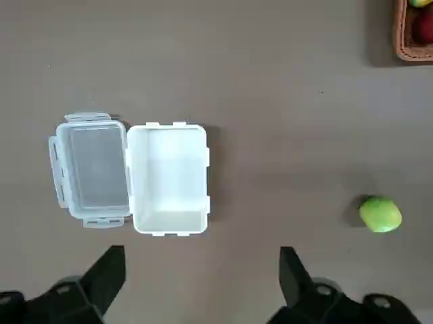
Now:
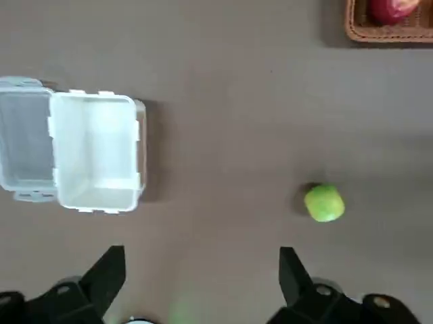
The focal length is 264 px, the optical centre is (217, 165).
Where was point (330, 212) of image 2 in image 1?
[388, 222]
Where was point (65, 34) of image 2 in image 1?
[131, 71]
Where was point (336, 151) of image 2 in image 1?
[387, 164]
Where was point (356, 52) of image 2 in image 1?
[402, 70]
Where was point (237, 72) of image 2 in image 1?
[291, 96]
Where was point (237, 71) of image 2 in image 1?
[290, 95]
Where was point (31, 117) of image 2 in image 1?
[98, 148]
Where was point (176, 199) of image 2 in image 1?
[235, 218]
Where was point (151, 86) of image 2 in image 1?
[210, 113]
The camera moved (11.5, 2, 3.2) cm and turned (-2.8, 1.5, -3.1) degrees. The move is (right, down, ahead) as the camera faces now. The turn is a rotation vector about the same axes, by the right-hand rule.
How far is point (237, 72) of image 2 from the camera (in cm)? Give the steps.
Match in image 1: (291, 96)
Lens distortion: small
Without the rotation = (291, 96) rotated by (2.8, -1.5, 3.1) degrees = (289, 87)
Disparity in x = 289 - 237 = 52 px
Pixels from centre = 289 - 217 = 72 px
Depth = (focal length * move right - pixels from centre * move ahead) / disparity = (264 * 11.5 - 72 * 3.2) / 52 = (3036 - 230.4) / 52 = 2805.6 / 52 = 54.0 cm
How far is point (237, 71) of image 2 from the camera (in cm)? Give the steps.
Match in image 1: (290, 95)
Lens distortion: small
Without the rotation = (290, 95) rotated by (2.8, -1.5, 3.1) degrees = (288, 85)
Disparity in x = 288 - 237 = 51 px
Pixels from centre = 288 - 217 = 71 px
Depth = (focal length * move right - pixels from centre * move ahead) / disparity = (264 * 11.5 - 71 * 3.2) / 51 = (3036 - 227.2) / 51 = 2808.8 / 51 = 55.1 cm
